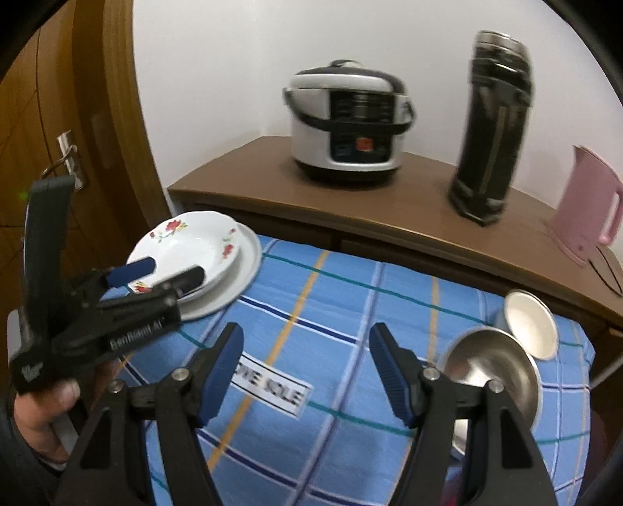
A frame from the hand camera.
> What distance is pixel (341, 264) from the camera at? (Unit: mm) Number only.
306
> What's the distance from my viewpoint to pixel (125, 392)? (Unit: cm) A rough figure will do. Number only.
6
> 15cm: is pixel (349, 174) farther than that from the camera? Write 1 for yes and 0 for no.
1
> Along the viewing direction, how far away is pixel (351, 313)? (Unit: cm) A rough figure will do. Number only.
25
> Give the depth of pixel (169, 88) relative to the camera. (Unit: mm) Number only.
320
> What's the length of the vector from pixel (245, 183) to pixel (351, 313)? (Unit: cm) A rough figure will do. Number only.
29
